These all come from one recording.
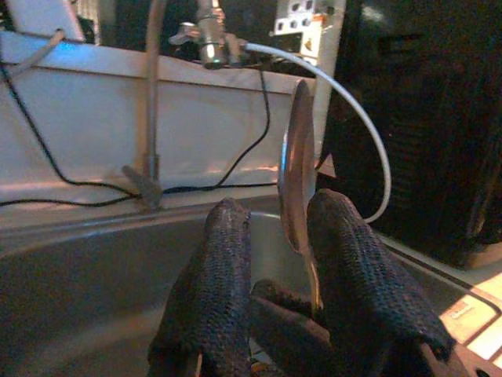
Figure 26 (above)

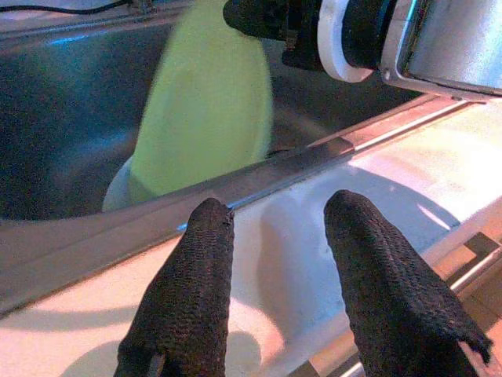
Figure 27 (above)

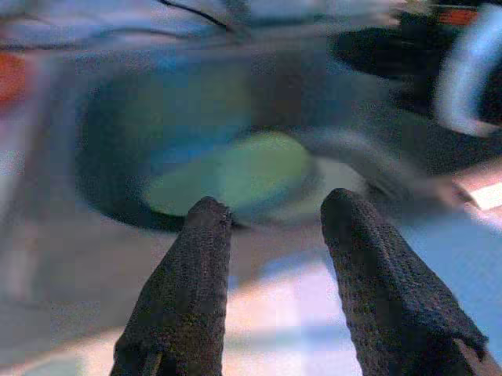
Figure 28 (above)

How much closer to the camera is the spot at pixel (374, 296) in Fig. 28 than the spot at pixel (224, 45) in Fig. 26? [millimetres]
232 mm
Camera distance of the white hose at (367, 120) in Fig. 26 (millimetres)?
375 mm
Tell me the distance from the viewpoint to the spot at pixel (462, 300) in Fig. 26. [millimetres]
378 mm
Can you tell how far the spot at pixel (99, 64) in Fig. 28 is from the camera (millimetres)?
376 mm
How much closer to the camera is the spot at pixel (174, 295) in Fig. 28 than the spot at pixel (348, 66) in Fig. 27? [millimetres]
94 mm
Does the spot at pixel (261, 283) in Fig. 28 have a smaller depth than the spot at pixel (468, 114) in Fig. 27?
yes
